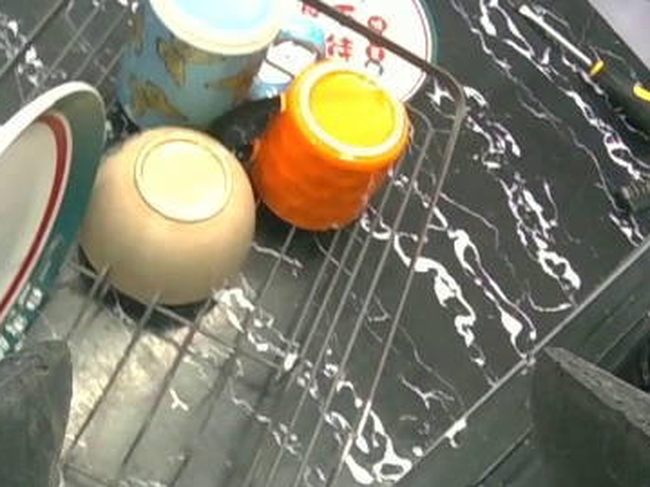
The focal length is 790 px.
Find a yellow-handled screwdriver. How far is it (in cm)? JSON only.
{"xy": [640, 102], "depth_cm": 73.4}
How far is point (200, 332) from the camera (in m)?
0.516
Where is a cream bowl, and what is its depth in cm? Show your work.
Position in the image: (169, 210)
Edge pixels: (146, 302), (198, 132)
Span in pixels = √((198 - 146)² + (302 - 132)²) = 178 px
Actual span ≈ 10.8 cm
Distance = focal length × actual span / span in pixels = 790 × 10.8 / 178 = 47.9 cm
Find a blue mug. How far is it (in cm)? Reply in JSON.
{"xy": [200, 29], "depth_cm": 44.5}
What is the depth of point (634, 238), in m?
0.694
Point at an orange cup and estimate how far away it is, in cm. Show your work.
Position in the image: (332, 147)
Edge pixels: (277, 218), (374, 80)
Span in pixels = √((374 - 277)² + (218 - 80)²) = 169 px
Actual span ≈ 11.2 cm
Distance = focal length × actual span / span in pixels = 790 × 11.2 / 169 = 52.4 cm
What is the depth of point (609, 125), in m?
0.739
